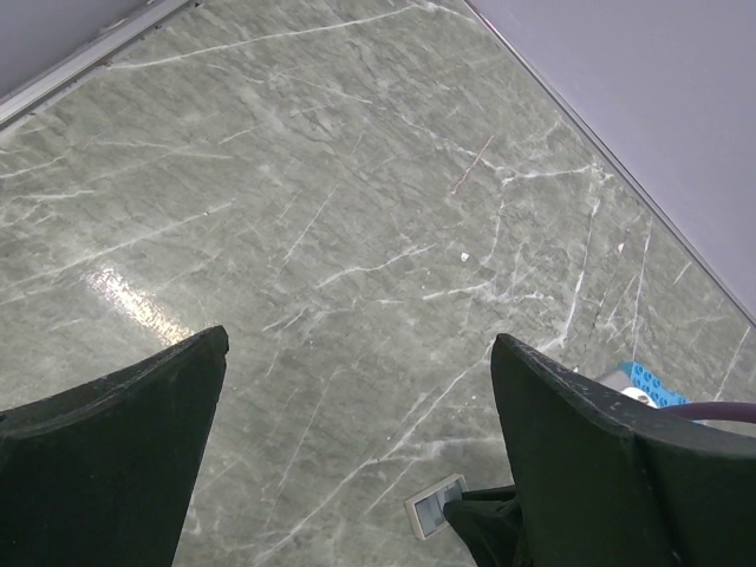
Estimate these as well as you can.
Tell me the sideways offset of the small grey strip near 64,73 relative to the end effector. In cm, please. 22.2 centimeters to the left
tcp to the small grey strip near 64,73 along the approach axis, how far
In cm, please. 24.4 centimeters
